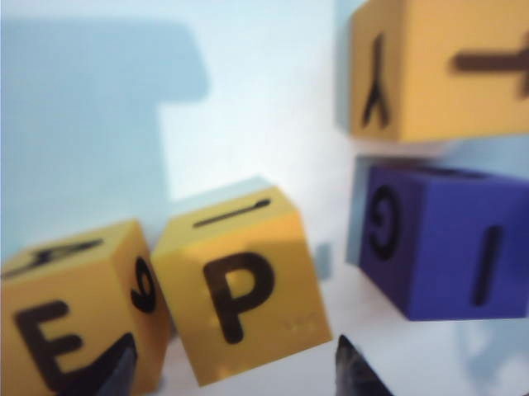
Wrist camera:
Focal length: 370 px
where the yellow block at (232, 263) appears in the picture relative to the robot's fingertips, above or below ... above
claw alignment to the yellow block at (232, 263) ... left by 0.4cm / up by 0.1cm
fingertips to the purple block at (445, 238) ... right by 6.9cm / up by 0.3cm / forward by 4.4cm
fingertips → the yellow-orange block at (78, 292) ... 5.7cm
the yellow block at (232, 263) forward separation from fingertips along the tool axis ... 3.3cm
